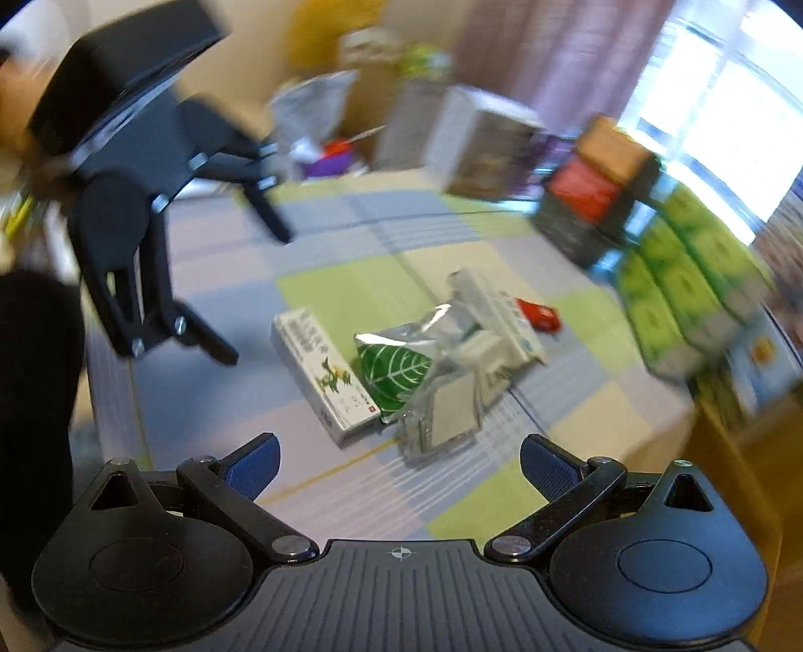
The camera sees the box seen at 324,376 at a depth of 30 cm.
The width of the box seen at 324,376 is 4 cm.
